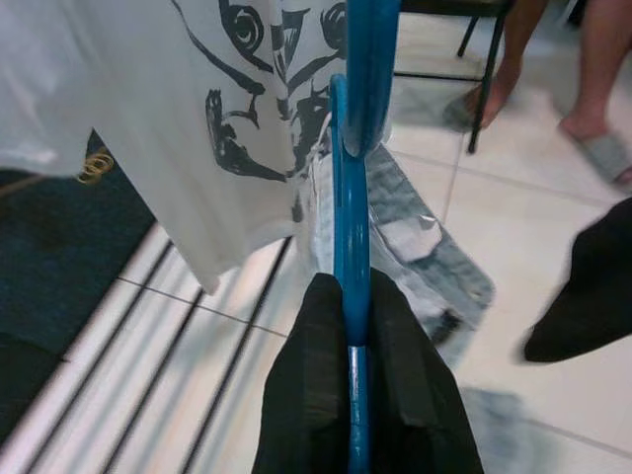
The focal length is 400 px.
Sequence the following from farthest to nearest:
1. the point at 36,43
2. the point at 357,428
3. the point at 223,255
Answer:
the point at 223,255 → the point at 36,43 → the point at 357,428

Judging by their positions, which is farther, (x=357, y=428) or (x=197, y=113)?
(x=197, y=113)

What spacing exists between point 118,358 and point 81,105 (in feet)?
2.019

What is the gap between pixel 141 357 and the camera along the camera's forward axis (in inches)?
31.81

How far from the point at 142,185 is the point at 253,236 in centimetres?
20.5

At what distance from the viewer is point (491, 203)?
0.952 metres

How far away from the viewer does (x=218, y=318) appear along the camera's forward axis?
85.3 centimetres

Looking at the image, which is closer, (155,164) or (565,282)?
(565,282)

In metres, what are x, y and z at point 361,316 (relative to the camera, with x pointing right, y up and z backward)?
(0.009, -0.016, -0.082)

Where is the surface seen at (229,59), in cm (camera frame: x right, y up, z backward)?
(-8.6, 17.1, -38.8)

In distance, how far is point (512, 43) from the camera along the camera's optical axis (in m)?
0.990

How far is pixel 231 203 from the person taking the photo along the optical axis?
0.553 meters

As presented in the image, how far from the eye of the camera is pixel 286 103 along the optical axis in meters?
0.442

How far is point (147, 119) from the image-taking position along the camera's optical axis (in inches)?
16.09

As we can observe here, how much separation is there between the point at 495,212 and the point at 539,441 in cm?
47.9

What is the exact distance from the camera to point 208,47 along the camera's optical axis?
37.4 centimetres

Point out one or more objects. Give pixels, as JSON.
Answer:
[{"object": "blue plastic hanger", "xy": [351, 197]}]

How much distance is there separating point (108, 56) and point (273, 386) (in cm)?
37.0
